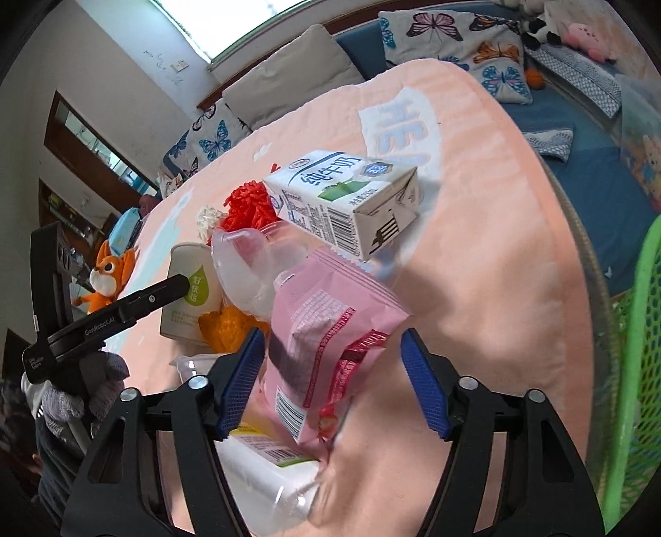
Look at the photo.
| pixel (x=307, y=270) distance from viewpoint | 113 mm |
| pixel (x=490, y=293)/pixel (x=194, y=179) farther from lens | pixel (x=194, y=179) |
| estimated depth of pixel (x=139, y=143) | 1332 mm |
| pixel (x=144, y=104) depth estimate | 1070 mm |
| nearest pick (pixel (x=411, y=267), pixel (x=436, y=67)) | pixel (x=411, y=267) |
